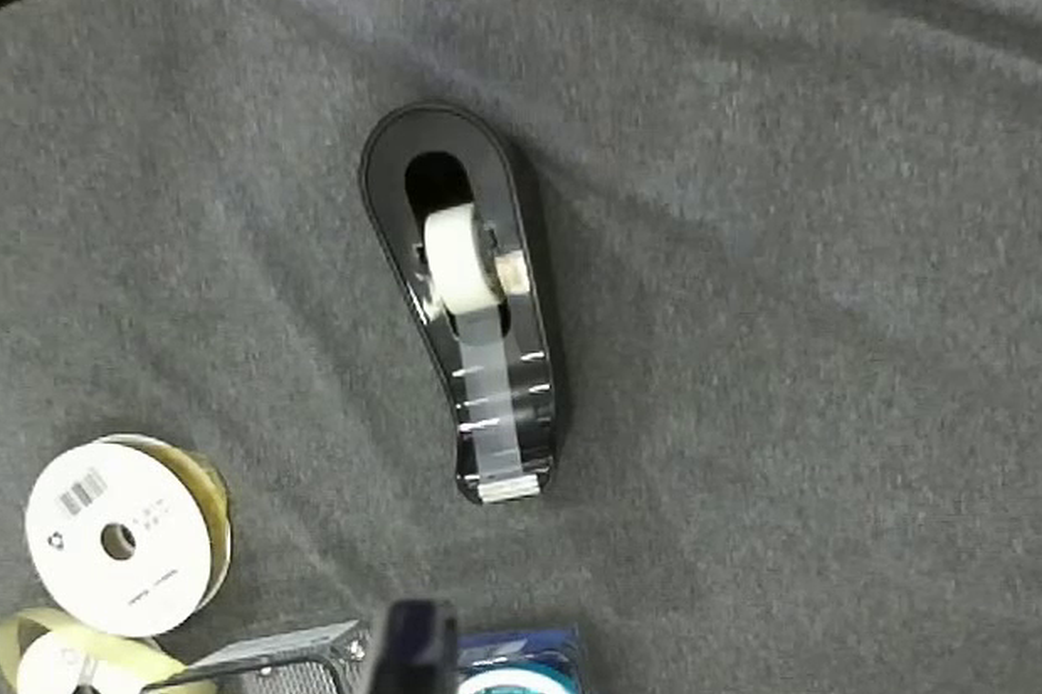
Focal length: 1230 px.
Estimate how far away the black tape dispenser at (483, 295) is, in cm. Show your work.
Real size ≈ 16.5 cm
Opposite edges: (421, 105), (545, 484)
Size in pixels = √((545 - 421)² + (484 - 105)²) = 399 px
Depth = focal length · real size / size in pixels = 1230 · 16.5 / 399 = 50.9 cm
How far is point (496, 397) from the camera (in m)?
0.524
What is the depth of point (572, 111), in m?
0.523
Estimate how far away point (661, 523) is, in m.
0.564
